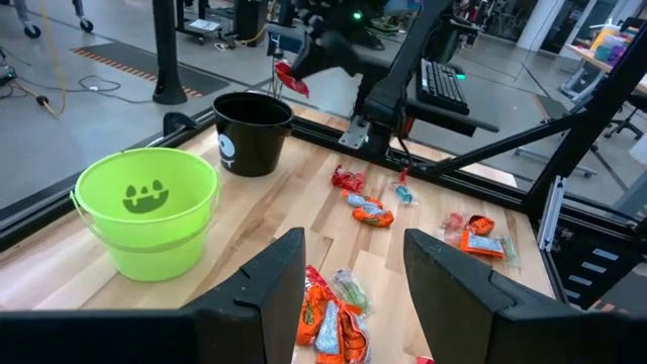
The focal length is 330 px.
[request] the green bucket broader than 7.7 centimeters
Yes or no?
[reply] yes
